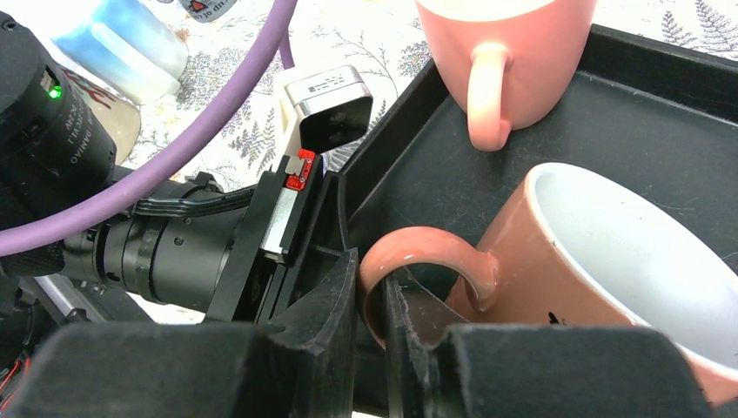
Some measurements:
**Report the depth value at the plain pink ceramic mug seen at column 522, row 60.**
~165 millimeters.

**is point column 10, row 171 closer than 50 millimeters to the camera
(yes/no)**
No.

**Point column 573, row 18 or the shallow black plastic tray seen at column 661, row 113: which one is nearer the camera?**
Point column 573, row 18.

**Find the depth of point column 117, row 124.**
~364 millimeters.

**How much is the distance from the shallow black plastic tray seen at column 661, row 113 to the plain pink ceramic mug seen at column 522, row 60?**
~107 millimeters.

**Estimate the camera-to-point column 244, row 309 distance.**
~145 millimeters.

